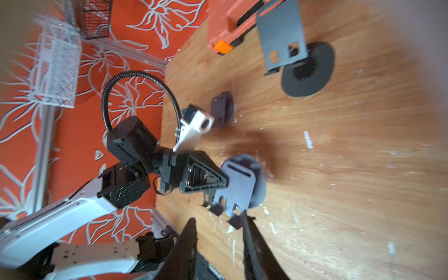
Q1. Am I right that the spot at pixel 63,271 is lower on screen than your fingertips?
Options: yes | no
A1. yes

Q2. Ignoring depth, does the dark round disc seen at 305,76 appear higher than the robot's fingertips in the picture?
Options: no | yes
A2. yes

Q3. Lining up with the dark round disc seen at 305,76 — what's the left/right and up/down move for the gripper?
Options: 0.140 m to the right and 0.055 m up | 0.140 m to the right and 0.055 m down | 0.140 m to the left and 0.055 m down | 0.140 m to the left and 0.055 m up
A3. 0.140 m to the right and 0.055 m up

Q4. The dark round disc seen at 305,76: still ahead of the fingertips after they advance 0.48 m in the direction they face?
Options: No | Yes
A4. No

